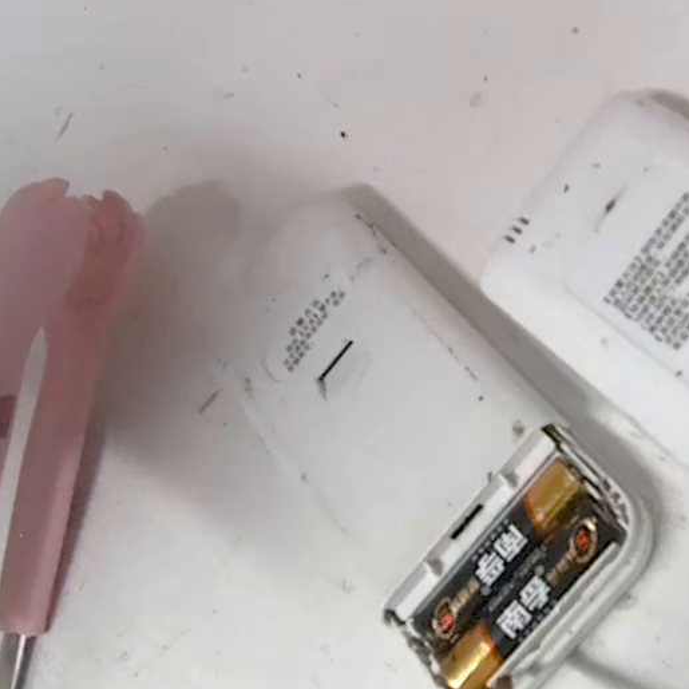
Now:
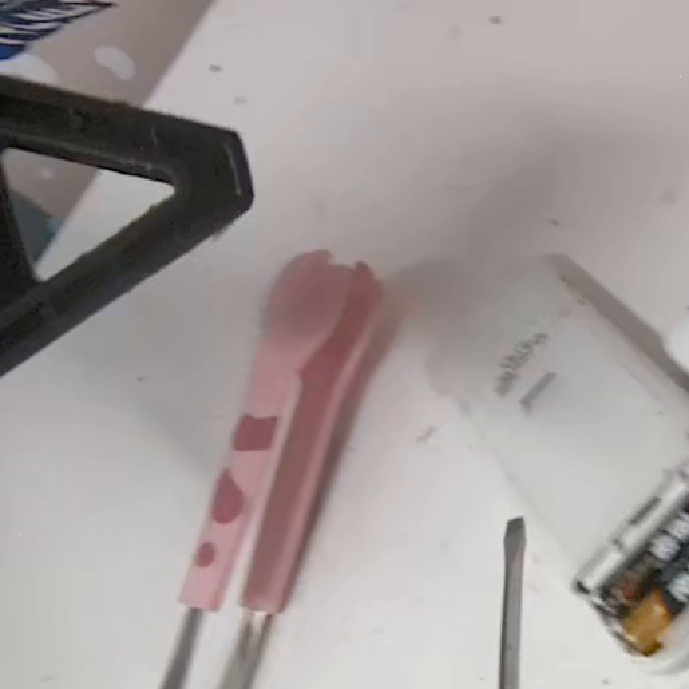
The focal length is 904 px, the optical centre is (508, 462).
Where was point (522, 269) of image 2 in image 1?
[310, 206]
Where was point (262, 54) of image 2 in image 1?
out of view
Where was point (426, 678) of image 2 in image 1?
out of view
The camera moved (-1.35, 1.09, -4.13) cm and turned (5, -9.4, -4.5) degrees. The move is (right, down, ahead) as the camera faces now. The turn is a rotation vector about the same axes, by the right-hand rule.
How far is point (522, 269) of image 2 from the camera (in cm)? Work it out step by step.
In image 1: (310, 206)
Lens distortion: small, but non-square pixels can throw off triangulation
Depth by eye ≈ 30.8 cm
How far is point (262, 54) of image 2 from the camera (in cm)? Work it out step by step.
In image 1: out of view, so can't triangulate
Depth by eye ≈ 52.7 cm
